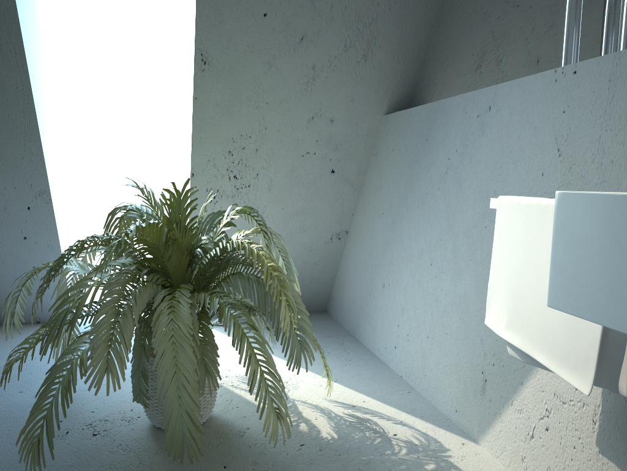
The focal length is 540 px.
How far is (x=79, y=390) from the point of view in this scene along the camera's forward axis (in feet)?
7.44

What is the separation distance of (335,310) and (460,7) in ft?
6.47

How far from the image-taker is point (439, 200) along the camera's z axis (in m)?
2.16

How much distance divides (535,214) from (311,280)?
228 centimetres

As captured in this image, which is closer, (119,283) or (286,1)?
(119,283)

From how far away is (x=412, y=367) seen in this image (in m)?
2.41

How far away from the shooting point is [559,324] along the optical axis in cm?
120

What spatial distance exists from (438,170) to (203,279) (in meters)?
1.01

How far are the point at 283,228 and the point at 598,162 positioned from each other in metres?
1.97

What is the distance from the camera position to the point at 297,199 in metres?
2.98

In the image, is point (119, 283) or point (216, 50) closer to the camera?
point (119, 283)

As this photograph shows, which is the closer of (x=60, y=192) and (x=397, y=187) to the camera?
(x=397, y=187)

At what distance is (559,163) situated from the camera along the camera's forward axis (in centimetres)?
150

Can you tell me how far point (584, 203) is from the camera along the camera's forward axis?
87 cm

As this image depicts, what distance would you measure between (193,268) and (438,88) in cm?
134

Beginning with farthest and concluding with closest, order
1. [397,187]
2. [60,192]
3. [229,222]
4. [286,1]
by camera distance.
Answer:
[60,192] > [397,187] > [286,1] > [229,222]

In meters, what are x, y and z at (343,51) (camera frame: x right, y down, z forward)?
(0.14, -0.83, 2.44)

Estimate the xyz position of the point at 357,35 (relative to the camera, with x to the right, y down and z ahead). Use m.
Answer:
(0.20, -0.88, 2.40)

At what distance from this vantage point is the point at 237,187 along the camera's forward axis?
9.36 feet

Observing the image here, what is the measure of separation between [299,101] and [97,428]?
1626 millimetres

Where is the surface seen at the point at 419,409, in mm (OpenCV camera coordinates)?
(424, 693, 2167)

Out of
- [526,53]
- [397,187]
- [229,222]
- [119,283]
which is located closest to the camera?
[119,283]

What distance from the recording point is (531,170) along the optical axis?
1617 millimetres
